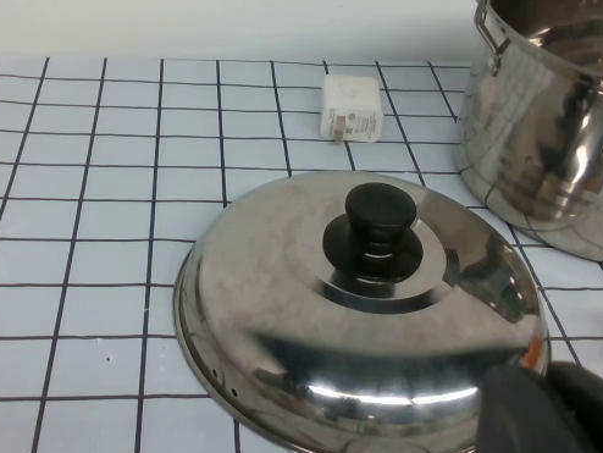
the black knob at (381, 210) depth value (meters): 0.374
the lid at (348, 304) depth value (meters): 0.363
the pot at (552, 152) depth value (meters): 0.454
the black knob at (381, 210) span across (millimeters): 35
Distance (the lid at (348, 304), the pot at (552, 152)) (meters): 0.184
